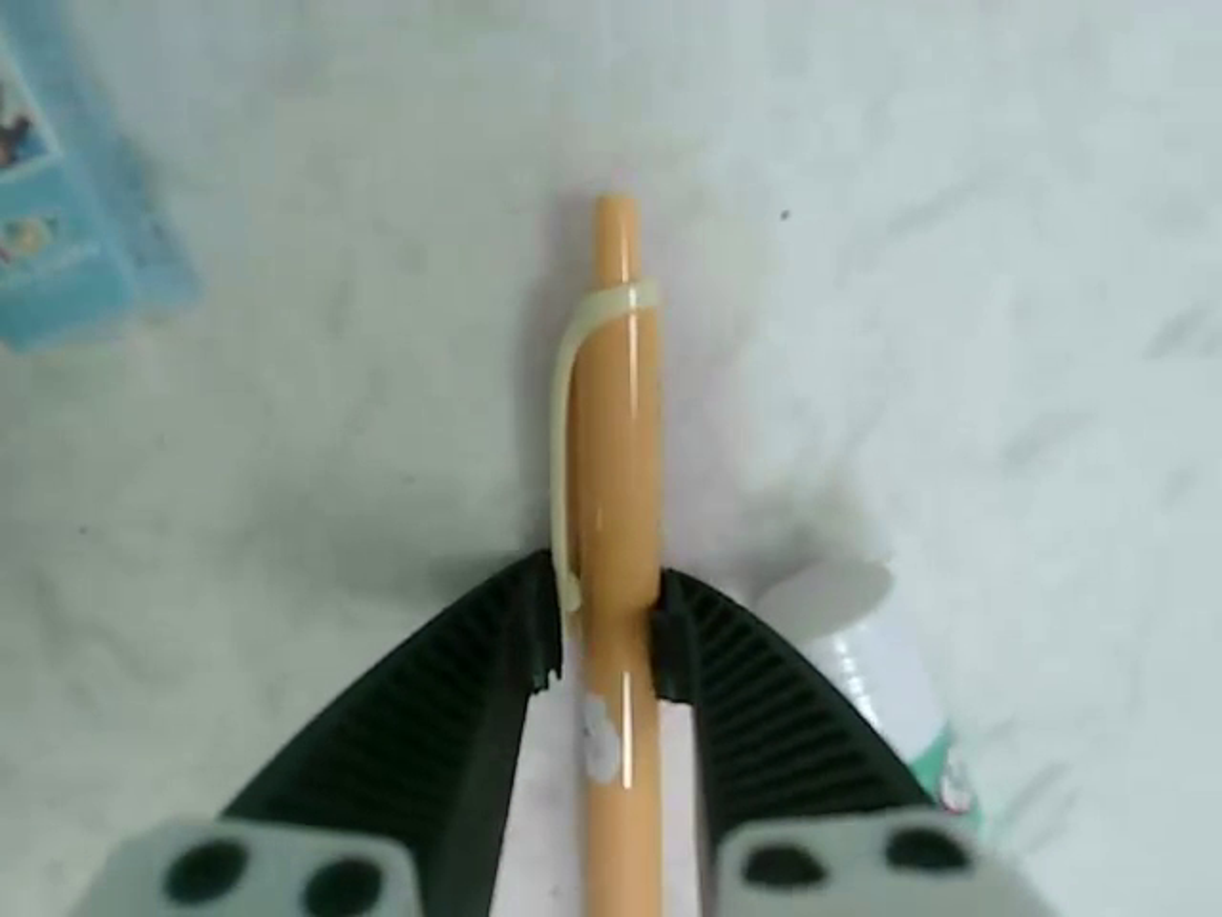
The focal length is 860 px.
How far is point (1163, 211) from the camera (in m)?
0.124
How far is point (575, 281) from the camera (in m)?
0.118
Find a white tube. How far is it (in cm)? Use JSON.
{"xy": [871, 679], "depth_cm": 12.1}
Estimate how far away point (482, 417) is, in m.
0.121
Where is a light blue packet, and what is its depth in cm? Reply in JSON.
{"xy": [77, 211], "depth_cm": 9.9}
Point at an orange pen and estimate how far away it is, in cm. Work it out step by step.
Position in the image: (623, 438)
Edges: (554, 555), (661, 555)
Size in pixels = 661 - 554 = 107 px
Real size ~ 1.5 cm
Distance = focal length * real size / size in pixels = 860 * 1.5 / 107 = 12.1 cm
